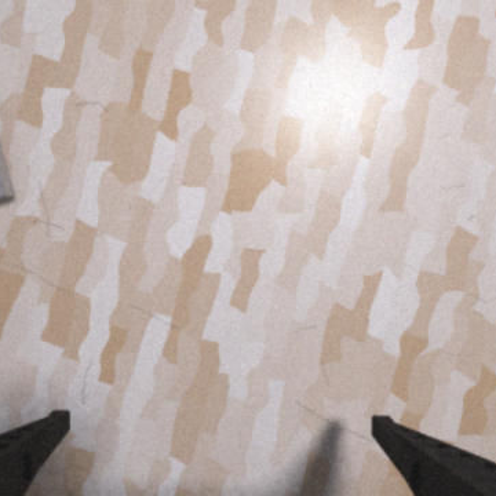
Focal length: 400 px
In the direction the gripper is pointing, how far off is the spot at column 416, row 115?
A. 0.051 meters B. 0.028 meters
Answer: B.
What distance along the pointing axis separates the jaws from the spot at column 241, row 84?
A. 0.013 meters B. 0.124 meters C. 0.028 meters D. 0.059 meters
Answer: C.
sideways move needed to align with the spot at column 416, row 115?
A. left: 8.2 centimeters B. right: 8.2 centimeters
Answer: B.
